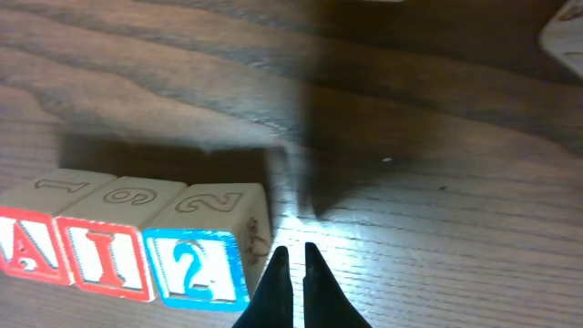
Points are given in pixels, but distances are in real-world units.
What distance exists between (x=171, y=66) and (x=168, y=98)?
0.01m

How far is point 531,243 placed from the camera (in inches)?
3.69

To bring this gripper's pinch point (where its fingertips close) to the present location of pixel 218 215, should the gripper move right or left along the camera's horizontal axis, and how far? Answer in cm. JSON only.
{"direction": "left", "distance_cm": 2.0}

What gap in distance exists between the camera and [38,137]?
11.4 centimetres

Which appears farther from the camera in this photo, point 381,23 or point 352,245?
point 352,245

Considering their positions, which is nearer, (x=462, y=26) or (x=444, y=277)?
(x=462, y=26)

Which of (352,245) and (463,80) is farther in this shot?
(352,245)

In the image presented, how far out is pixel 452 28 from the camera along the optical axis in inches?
3.02

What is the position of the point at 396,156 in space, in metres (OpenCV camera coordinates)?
(0.033, -0.002, 0.091)

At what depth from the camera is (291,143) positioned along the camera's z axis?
0.10 metres

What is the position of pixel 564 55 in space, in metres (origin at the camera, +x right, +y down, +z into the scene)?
(0.068, -0.027, 0.073)

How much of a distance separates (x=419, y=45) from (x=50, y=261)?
0.13m

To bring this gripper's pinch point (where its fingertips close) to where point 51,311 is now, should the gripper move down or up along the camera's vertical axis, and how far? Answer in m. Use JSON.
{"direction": "down", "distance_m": 0.044}

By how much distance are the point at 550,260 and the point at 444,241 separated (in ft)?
0.11

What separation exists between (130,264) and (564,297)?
14.1 cm

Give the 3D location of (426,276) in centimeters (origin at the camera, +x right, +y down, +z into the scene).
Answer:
(4.9, 4.1, 10.5)

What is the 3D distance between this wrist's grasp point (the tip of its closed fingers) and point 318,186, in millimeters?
29

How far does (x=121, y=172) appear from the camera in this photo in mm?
113

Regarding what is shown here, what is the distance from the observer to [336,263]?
0.11 meters

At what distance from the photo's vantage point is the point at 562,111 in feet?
0.26

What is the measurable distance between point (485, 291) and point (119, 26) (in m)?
0.15

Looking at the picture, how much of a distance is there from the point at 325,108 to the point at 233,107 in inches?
1.16

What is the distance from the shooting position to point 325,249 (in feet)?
0.36

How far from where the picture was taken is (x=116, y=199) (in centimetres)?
9.5

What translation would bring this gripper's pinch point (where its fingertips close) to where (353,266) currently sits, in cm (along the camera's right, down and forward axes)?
(2.4, 0.4, 1.4)
